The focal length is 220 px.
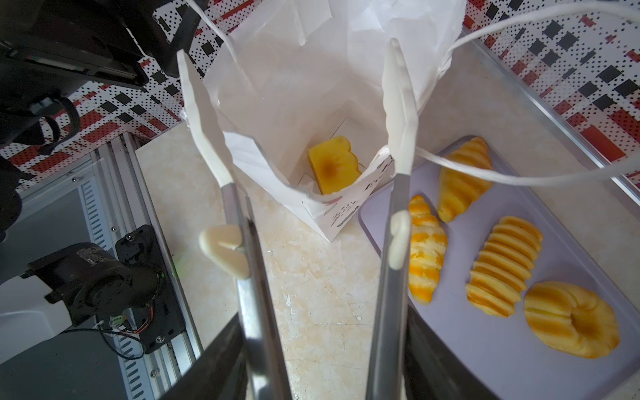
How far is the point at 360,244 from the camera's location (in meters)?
0.386

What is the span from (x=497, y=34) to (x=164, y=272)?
78.1cm

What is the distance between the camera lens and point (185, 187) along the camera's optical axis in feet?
1.458

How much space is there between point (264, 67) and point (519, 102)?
0.480 m

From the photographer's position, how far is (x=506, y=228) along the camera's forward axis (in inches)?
13.48

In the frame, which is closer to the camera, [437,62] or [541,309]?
[437,62]

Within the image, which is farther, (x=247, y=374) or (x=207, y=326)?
(x=207, y=326)

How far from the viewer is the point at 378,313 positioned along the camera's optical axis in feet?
0.240

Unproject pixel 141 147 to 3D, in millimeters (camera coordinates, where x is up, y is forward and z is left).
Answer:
(98, 477, 385)

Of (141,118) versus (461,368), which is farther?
(141,118)

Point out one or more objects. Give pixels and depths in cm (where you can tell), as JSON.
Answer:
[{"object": "ridged roll", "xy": [503, 265], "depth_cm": 32.5}, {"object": "lavender tray", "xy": [467, 332], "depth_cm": 33.8}, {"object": "cord handle", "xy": [519, 176]}, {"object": "paper bag", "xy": [277, 86]}, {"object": "ring bun", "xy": [572, 321]}, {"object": "toast block", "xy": [335, 165], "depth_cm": 35.9}]

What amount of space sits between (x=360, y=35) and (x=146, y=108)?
18.62 inches

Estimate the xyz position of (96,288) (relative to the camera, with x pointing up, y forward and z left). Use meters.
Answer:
(-0.106, 0.276, 0.279)

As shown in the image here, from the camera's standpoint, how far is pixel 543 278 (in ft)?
1.140

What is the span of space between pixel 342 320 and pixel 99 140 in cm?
60.0

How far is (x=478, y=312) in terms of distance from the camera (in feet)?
1.125

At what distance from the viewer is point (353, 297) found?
36.6 cm

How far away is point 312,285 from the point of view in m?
0.376
